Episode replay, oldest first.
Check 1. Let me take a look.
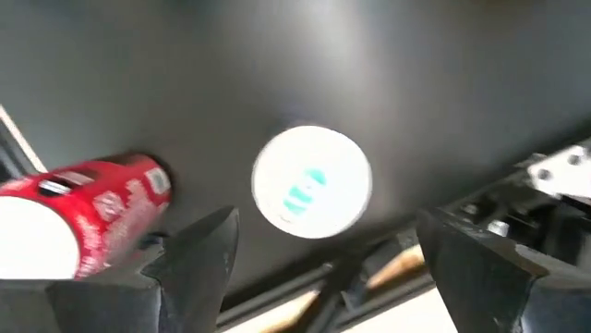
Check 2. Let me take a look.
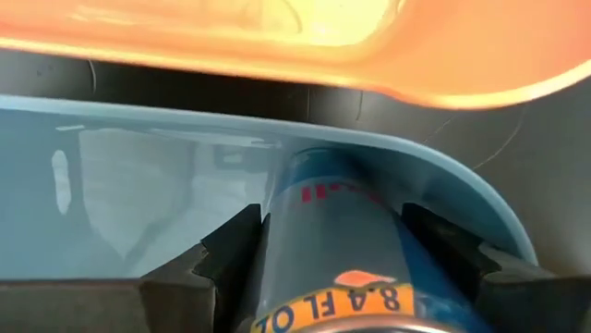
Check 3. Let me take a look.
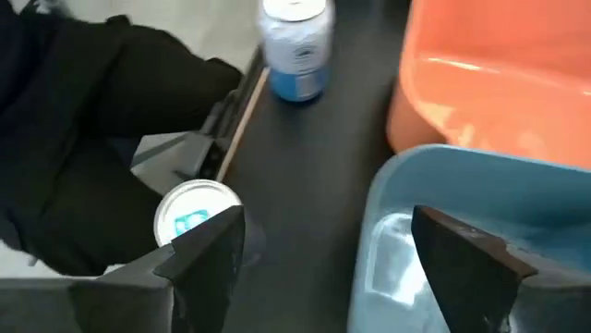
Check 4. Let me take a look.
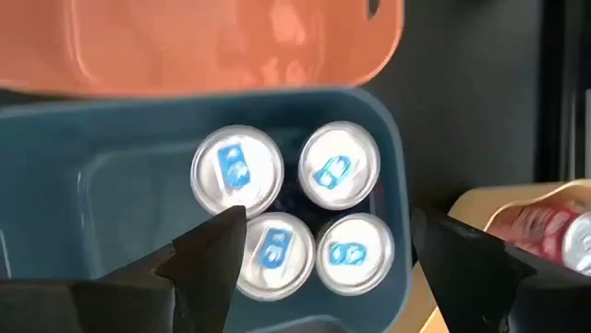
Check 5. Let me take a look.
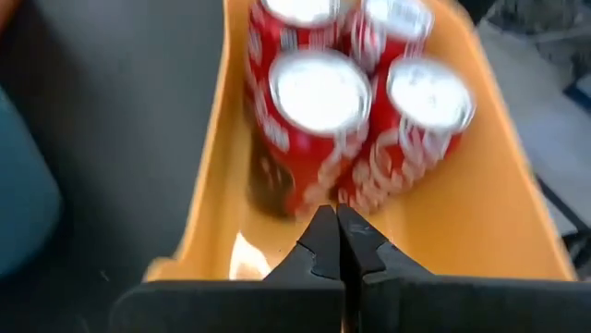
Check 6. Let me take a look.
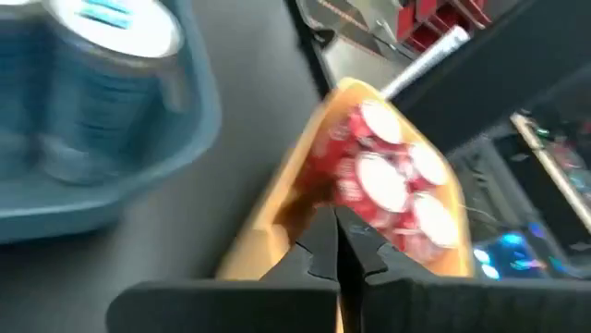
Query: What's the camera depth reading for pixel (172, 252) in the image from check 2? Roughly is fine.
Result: Its depth is about 19 centimeters.
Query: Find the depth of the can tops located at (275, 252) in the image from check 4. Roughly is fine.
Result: The can tops located at (275, 252) in the image from check 4 sits about 18 centimeters away.
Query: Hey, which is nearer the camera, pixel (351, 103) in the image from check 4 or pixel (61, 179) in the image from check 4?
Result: That's pixel (351, 103) in the image from check 4.
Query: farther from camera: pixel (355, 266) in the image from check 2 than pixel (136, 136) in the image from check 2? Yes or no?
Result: No.
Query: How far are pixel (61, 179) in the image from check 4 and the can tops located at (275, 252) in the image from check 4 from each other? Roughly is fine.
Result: 20 centimeters or so.
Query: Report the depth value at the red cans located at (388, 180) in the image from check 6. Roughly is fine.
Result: About 24 centimeters from the camera.
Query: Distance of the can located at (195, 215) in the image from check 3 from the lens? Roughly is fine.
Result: I'd say 18 centimeters.
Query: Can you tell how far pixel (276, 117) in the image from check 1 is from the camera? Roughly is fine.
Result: It's 27 centimeters away.
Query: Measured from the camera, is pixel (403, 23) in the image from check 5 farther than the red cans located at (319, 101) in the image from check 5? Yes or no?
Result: Yes.
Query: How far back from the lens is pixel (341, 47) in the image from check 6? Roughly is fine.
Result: Estimated at 277 centimeters.
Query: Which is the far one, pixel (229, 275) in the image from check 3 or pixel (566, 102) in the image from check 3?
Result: pixel (566, 102) in the image from check 3
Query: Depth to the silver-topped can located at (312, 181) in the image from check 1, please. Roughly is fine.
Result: 18 centimeters, roughly.
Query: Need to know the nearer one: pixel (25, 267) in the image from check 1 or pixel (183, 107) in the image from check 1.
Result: That would be pixel (25, 267) in the image from check 1.
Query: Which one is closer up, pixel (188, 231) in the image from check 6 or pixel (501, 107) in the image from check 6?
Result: It looks like pixel (188, 231) in the image from check 6 is nearer.
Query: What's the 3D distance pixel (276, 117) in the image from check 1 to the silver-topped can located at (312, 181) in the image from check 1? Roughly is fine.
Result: About 10 centimeters.
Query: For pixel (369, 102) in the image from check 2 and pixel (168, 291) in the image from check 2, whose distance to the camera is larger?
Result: Pixel (369, 102) in the image from check 2 is more distant.
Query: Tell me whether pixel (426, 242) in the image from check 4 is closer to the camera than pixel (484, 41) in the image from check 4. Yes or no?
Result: Yes.
